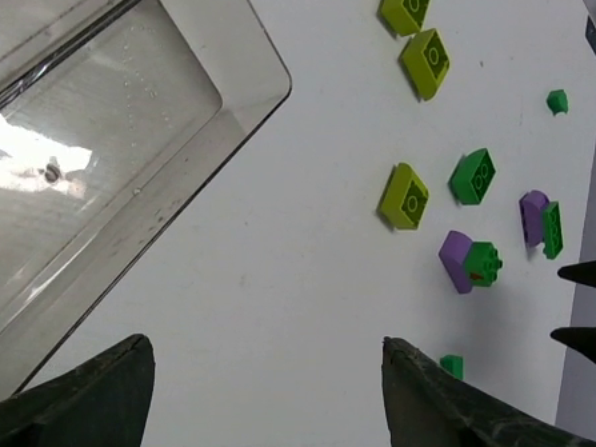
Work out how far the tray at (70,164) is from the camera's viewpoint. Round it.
26 cm.
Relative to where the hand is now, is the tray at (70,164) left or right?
Left.
